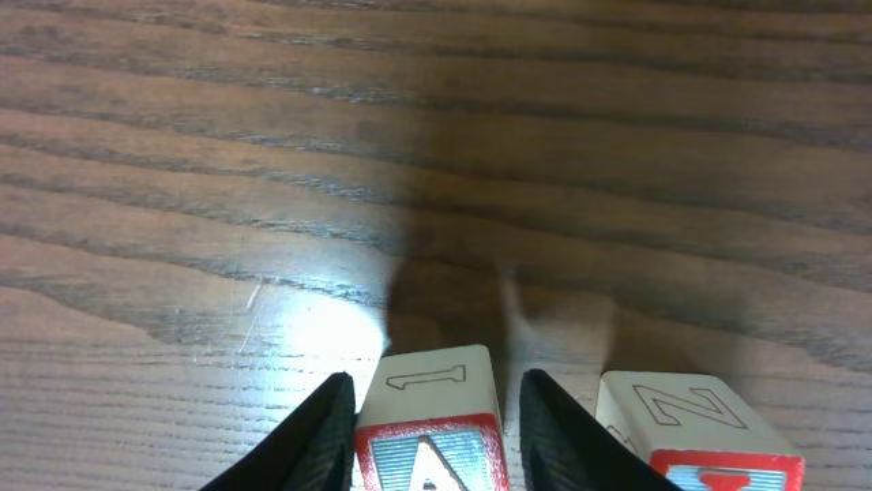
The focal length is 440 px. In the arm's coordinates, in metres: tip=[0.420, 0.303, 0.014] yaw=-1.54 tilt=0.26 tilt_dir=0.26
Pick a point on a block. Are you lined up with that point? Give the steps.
Block: pixel (428, 431)
Going straight down, the gripper lands at: (431, 405)
Gap right in the picture ≈ 0.000 m
Gap up in the picture ≈ 0.001 m
Picture right, in the arm's axes = (cos(yaw), sin(yaw)) = (cos(-1.54), sin(-1.54)) = (0.031, -1.000)
Picture up, in the arm's axes = (-sin(yaw), cos(yaw)) = (1.000, 0.031)
Move = gap right × picture right + gap up × picture up = 0.000 × (0.031, -1.000) + 0.001 × (1.000, 0.031) = (0.001, 0.000) m
New position = tip + move = (0.420, 0.303) + (0.001, 0.000) = (0.421, 0.303) m
Length of the move = √(0.001² + 0.000²) = 0.001 m
Lined up (within 0.02 m)? 0.001 < 0.02, so yes
